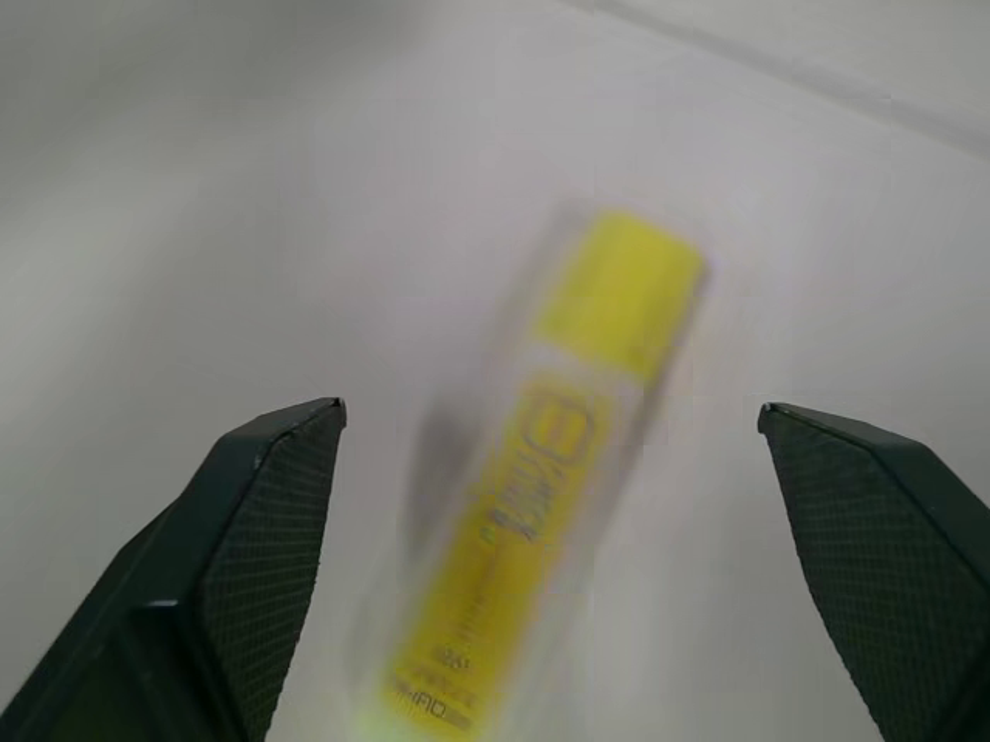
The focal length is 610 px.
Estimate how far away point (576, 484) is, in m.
0.121
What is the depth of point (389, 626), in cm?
11.1
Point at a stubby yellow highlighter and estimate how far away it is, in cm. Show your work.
Pixel: (475, 622)
Edges: (469, 466), (598, 523)
Span in pixels = sqrt((598 - 469)^2 + (523 - 466)^2) = 141 px
Physical span ≈ 2.7 cm
Depth = focal length * physical span / span in pixels = 610 * 2.7 / 141 = 11.7 cm
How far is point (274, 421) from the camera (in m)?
0.084
